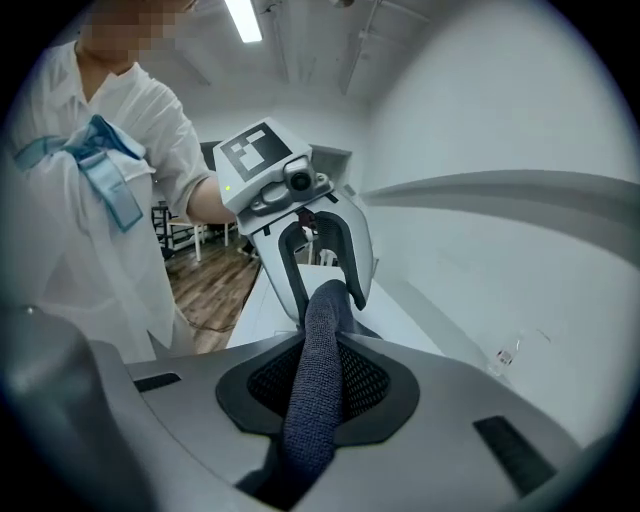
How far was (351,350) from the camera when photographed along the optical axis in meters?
0.079

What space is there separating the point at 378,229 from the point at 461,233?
1.139 metres

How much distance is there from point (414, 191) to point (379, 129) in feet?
3.644

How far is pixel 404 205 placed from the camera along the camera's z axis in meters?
1.282

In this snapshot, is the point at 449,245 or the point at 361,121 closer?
the point at 449,245

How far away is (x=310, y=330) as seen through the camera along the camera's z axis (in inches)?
3.86

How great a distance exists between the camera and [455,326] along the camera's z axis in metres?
0.605

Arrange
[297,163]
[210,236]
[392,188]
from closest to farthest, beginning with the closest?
1. [297,163]
2. [392,188]
3. [210,236]

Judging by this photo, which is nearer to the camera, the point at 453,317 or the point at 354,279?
the point at 354,279

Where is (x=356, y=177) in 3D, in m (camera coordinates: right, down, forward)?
(0.564, -1.287, 2.218)

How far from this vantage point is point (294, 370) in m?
0.087

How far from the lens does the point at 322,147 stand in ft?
6.965

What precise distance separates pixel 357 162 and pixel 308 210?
100.99 inches

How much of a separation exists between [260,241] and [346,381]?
13.0 centimetres

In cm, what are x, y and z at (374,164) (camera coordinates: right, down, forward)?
(67.3, -118.2, 167.6)

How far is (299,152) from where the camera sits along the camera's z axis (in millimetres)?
118

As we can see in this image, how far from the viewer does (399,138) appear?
42.54 inches

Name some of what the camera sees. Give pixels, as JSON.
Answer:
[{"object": "cloth", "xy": [312, 410]}]
